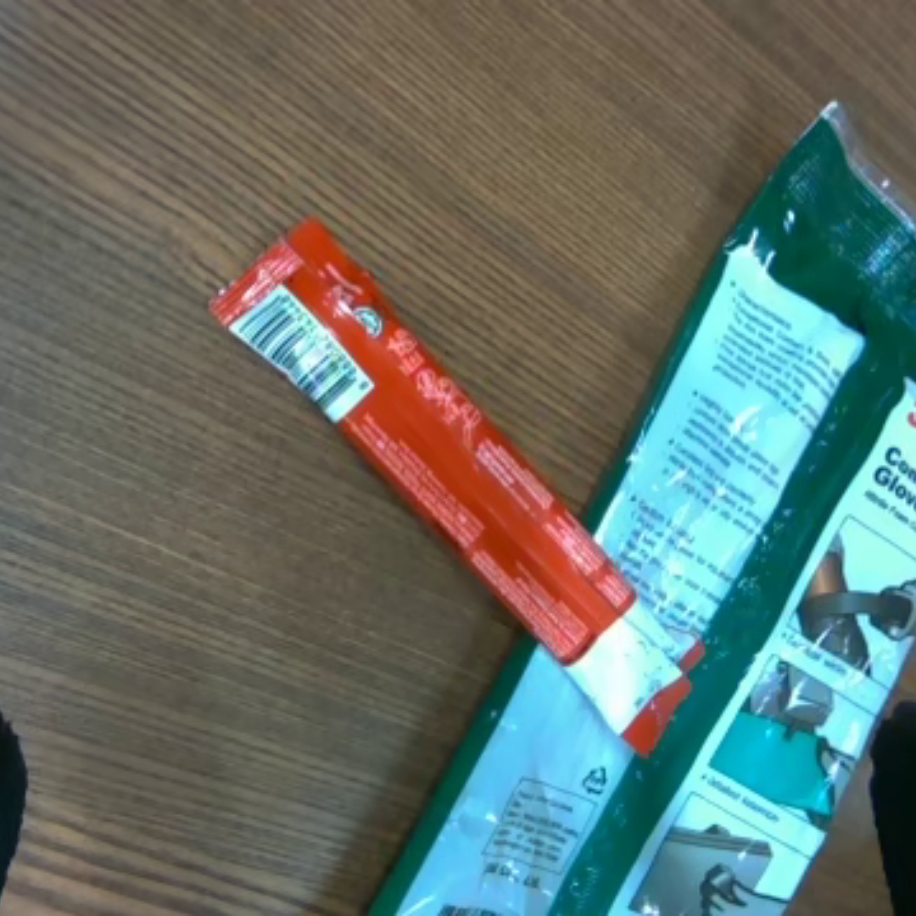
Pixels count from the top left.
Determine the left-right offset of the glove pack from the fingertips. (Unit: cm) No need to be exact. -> right: 10 centimetres
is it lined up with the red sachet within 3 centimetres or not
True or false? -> true
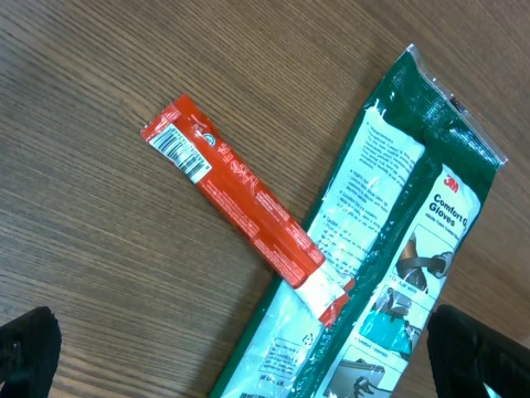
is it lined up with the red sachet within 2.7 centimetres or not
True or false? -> true
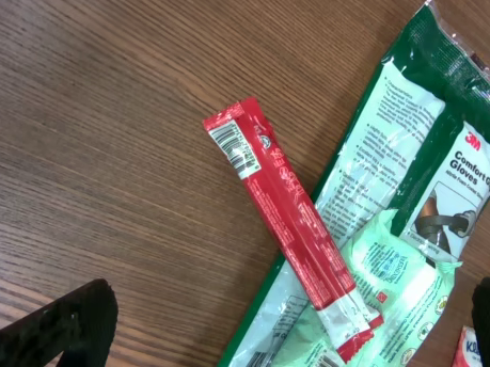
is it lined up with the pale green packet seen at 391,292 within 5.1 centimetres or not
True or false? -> false
